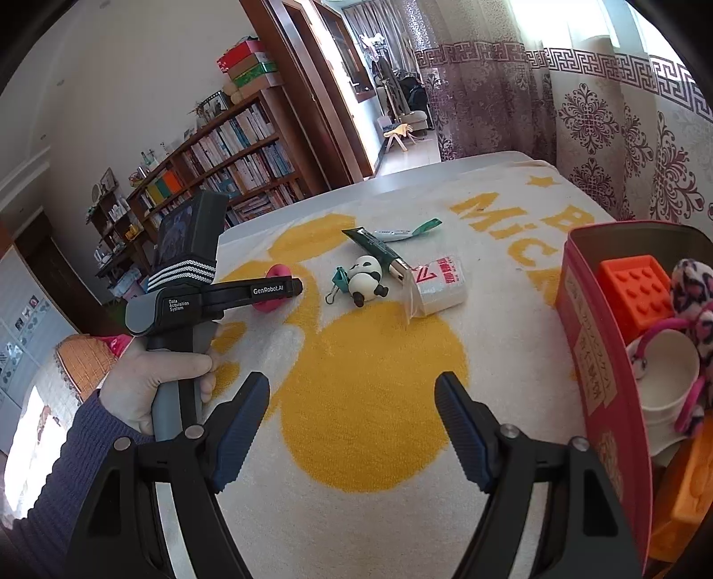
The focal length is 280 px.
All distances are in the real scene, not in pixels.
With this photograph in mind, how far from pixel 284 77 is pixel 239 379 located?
1.555 metres

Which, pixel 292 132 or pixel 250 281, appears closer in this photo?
pixel 250 281

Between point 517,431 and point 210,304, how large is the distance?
7.56 inches

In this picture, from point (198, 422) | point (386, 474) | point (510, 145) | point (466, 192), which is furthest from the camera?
point (510, 145)

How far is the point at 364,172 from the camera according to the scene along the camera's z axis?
2.465 meters

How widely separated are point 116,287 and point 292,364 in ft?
11.135

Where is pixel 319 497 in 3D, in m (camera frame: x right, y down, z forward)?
(-0.019, 0.115, 0.132)

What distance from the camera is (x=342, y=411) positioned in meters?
0.175

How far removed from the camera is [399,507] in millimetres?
114

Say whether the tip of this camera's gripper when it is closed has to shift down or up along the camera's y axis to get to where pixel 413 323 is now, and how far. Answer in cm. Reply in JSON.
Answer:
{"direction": "up", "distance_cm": 2.1}

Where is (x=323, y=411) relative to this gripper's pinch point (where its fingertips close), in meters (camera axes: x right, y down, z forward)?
(-0.020, 0.038, 0.051)

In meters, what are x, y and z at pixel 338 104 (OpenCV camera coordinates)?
(-0.107, -1.734, 1.919)

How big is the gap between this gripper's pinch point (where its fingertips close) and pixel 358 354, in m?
0.080

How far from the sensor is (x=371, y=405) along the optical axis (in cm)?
17.1

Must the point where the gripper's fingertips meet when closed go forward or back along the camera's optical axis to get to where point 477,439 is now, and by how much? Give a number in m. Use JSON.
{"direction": "back", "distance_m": 0.059}

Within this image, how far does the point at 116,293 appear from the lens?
2.318 m

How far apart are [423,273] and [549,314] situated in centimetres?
10.3

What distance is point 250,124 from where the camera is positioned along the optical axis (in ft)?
3.882

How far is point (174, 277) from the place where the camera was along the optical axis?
16.8 cm

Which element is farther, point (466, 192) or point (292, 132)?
point (292, 132)

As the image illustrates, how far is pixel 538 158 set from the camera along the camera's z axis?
451 mm

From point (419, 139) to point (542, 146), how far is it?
344.3cm

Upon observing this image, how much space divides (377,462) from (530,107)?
667 mm

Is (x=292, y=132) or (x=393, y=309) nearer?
(x=393, y=309)

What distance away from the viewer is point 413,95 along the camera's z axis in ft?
10.404

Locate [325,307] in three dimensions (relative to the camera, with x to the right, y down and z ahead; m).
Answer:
(-0.026, 0.003, 0.268)

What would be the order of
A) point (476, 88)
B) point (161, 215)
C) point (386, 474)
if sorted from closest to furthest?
point (386, 474) < point (476, 88) < point (161, 215)
